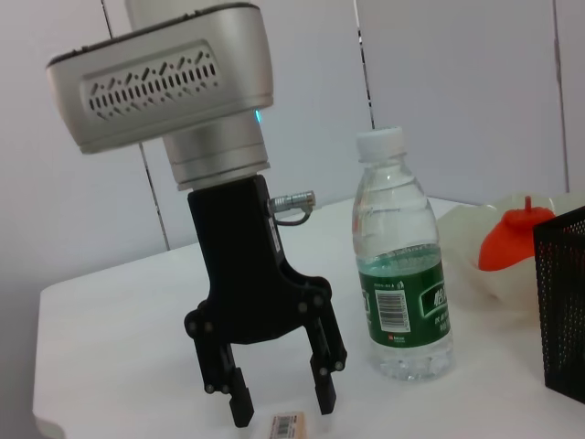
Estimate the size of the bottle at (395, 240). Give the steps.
True size ≈ 17.7 cm
Endpoints: (379, 129), (417, 380)
Size in the image = sqrt((417 - 379)^2 + (380 - 129)^2) = 254 px
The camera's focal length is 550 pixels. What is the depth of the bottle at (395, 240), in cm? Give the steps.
Depth = focal length * true size / size in the image = 550 * 17.7 / 254 = 38.3 cm
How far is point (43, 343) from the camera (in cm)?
60.4
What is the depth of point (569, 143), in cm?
63.5
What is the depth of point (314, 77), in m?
0.936
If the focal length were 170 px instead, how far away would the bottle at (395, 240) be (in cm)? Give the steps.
Depth = focal length * true size / size in the image = 170 * 17.7 / 254 = 11.8 cm
